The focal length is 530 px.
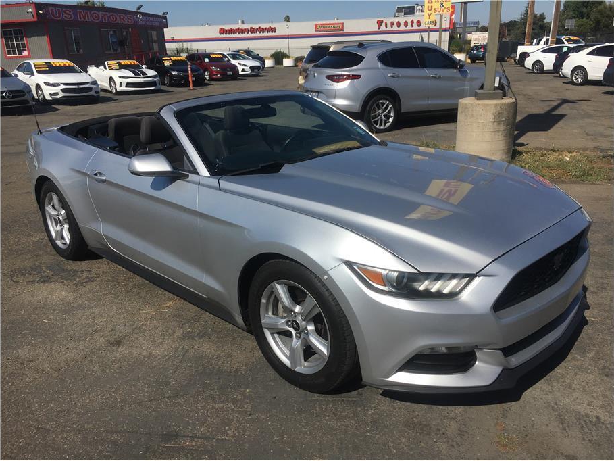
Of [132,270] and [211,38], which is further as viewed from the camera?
[211,38]

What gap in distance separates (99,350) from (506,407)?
2518 millimetres

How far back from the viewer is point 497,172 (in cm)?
348

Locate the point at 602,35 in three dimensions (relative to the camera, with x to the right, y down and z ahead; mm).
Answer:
(31407, -20737, 56770)

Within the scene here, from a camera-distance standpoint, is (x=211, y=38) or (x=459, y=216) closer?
(x=459, y=216)

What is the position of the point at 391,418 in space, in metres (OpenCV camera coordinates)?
(0.43, 0.96, 2.73)

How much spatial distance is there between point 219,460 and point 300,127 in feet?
8.37

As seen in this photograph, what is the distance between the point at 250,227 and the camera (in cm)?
292

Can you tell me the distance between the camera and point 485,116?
718 centimetres

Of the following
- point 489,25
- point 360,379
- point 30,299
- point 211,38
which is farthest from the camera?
point 211,38

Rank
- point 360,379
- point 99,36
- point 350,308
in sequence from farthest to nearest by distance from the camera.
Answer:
point 99,36, point 360,379, point 350,308

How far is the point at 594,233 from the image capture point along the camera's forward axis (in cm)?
513

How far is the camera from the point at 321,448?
8.32ft

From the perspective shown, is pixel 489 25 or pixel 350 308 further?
pixel 489 25

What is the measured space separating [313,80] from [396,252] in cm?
939

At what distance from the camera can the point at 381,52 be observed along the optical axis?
438 inches

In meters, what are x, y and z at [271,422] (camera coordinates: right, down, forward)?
(-0.18, 0.98, 2.73)

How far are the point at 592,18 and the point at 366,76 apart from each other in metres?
67.7

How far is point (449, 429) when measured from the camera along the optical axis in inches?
103

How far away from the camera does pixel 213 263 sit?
3.20 metres

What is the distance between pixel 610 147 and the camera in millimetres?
9128

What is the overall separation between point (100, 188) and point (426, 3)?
86.5ft

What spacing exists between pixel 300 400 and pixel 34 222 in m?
4.74
